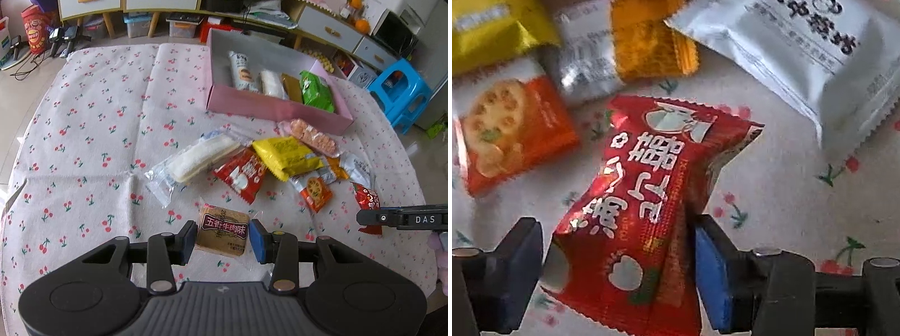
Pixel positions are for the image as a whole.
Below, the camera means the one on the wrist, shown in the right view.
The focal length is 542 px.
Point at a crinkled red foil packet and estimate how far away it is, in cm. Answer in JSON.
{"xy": [652, 215], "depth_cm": 12.7}
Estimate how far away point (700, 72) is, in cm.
20.5
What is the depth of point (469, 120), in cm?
21.3
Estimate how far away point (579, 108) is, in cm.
21.5
